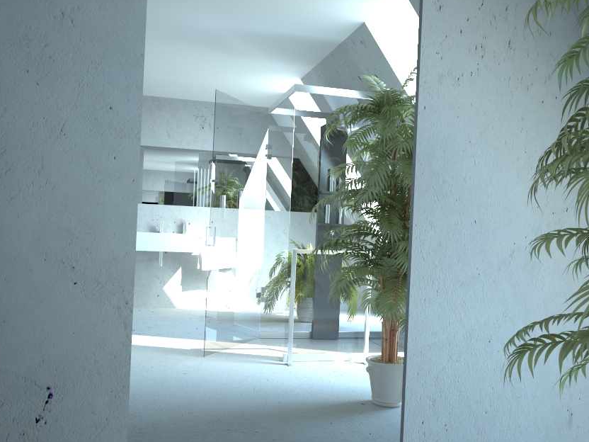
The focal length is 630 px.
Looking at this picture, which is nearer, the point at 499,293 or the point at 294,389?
the point at 294,389

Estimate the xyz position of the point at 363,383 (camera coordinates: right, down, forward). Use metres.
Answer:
(0.28, 0.67, 2.55)

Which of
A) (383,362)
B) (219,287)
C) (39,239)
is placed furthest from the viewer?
(383,362)

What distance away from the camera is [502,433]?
269cm

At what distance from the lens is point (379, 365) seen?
2567 millimetres

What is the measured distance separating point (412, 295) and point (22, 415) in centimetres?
153

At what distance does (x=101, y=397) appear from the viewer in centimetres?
230

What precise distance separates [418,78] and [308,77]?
47cm

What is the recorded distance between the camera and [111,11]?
2.31 m

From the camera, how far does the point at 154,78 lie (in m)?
2.36

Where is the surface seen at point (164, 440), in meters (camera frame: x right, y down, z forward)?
(-0.49, 0.83, 2.37)

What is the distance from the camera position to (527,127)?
2.71 meters

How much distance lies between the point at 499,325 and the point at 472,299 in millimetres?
176

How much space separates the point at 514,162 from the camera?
106 inches

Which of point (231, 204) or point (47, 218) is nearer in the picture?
point (47, 218)

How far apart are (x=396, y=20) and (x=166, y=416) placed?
1814 millimetres

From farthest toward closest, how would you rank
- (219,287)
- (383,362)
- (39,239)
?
(383,362)
(219,287)
(39,239)

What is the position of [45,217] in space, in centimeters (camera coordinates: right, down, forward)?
(-88, -1, 226)

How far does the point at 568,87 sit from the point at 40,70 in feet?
7.14

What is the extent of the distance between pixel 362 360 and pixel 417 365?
0.79 ft

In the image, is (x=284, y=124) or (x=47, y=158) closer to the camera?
(x=47, y=158)

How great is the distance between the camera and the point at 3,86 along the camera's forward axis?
7.30 feet

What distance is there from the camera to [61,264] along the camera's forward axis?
7.44 ft
